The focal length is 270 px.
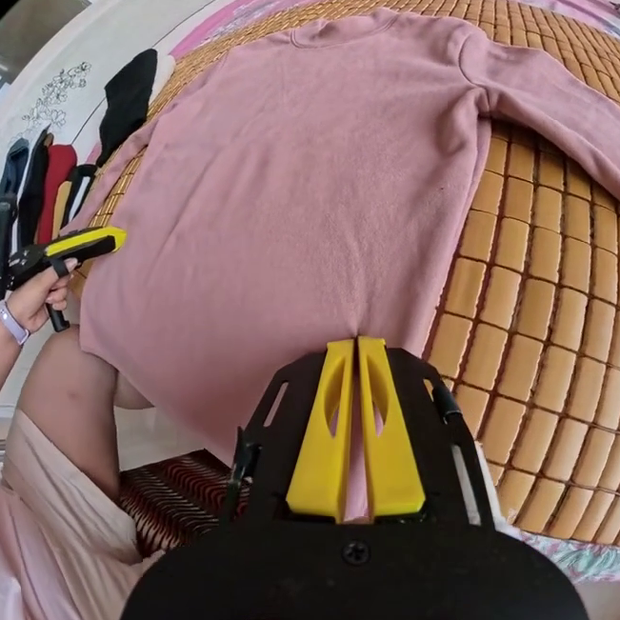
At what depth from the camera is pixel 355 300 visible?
0.203m

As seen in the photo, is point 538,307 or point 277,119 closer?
point 538,307

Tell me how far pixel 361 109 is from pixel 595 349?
12.73 inches

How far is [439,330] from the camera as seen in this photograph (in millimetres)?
179

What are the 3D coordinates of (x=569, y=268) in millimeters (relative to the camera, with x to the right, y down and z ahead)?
(197, -40, 141)

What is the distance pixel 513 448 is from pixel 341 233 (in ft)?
0.705

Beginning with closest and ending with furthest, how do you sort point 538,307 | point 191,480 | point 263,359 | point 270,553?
point 270,553 < point 538,307 < point 263,359 < point 191,480

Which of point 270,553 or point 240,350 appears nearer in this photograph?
point 270,553

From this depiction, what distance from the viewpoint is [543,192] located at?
0.162 meters

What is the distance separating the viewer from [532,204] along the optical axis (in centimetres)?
16.5

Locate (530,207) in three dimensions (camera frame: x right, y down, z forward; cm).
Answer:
(18.0, -9.4, 16.6)

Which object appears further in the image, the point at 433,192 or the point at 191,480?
the point at 191,480

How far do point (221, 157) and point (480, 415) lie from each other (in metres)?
0.399

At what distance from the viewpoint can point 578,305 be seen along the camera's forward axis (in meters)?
0.132

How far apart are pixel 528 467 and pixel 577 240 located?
18.6cm

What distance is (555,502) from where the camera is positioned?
10.3cm

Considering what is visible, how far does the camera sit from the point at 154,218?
0.350 m

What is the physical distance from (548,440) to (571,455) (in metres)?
0.026

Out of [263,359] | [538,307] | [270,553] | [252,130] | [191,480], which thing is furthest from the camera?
[191,480]

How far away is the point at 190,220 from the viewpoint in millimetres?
307

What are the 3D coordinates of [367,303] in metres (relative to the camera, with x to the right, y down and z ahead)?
(0.043, -0.005, 0.199)

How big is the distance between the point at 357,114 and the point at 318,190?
0.110 meters

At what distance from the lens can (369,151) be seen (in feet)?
0.757
